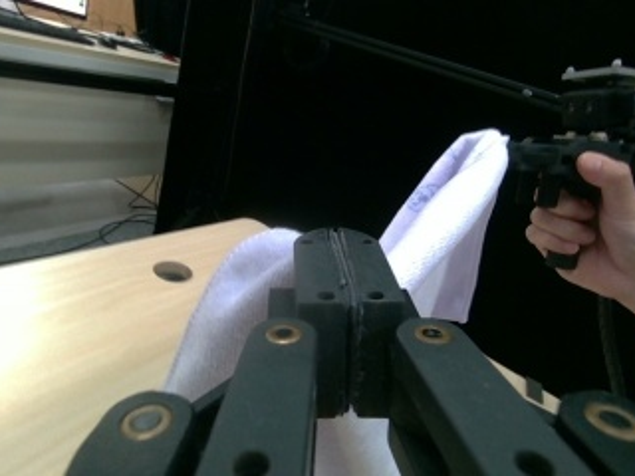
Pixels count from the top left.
For the surface at (600, 244) versus the surface at (524, 116), the deeper object is the surface at (524, 116).
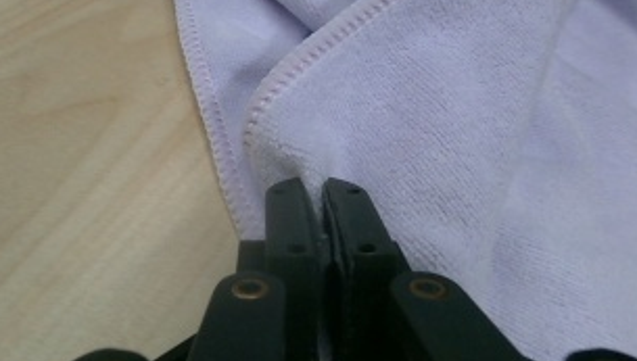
For the surface at (358, 90) versus the surface at (245, 80), the deeper object is the surface at (245, 80).
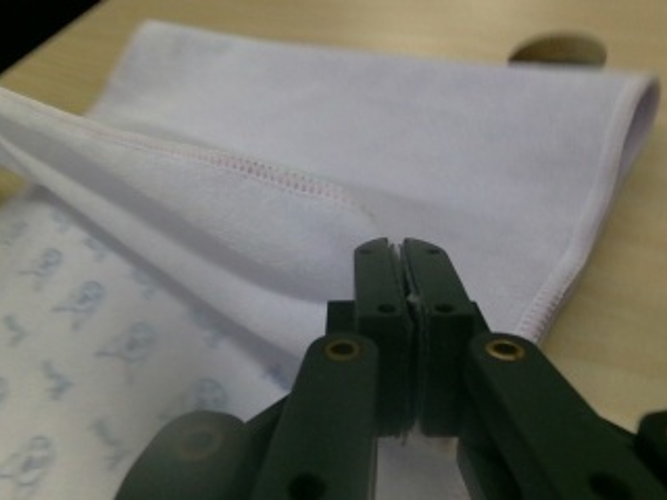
For the surface at (353, 371) versus the surface at (32, 86), the deeper object is the surface at (32, 86).
